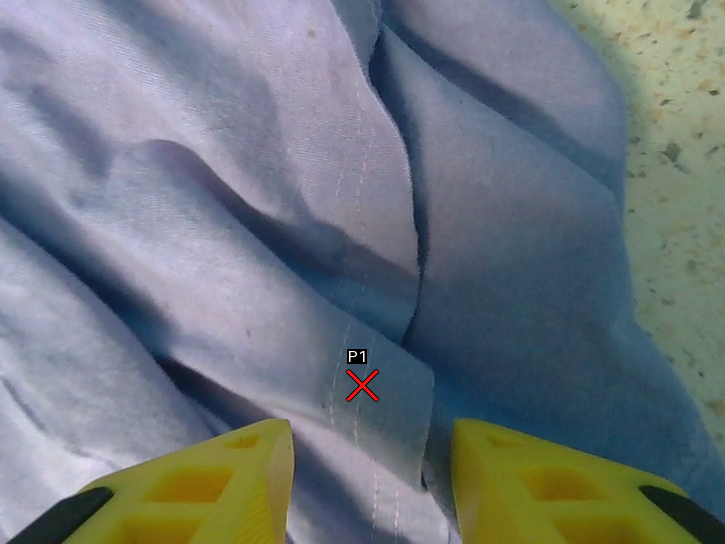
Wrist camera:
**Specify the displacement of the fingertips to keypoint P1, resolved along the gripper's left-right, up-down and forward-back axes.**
0.2 centimeters to the left, then 0.7 centimeters up, then 1.0 centimeters forward

